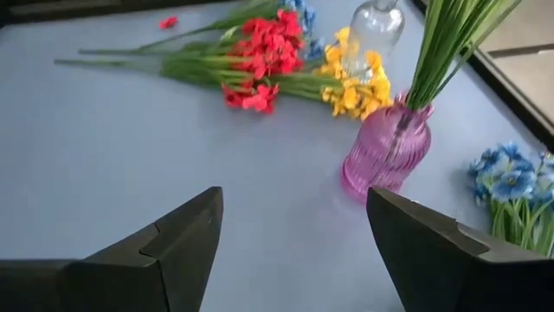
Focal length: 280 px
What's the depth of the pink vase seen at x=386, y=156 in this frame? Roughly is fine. 234 mm
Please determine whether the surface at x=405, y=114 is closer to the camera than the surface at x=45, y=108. yep
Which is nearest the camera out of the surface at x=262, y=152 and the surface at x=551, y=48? the surface at x=262, y=152
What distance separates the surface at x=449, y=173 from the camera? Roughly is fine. 322 mm
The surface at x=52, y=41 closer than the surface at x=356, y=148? nope
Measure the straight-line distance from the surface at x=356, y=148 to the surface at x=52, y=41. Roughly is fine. 511 mm
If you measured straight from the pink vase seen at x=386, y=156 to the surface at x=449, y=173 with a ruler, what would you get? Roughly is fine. 142 mm
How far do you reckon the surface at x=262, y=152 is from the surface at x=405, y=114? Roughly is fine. 169 mm
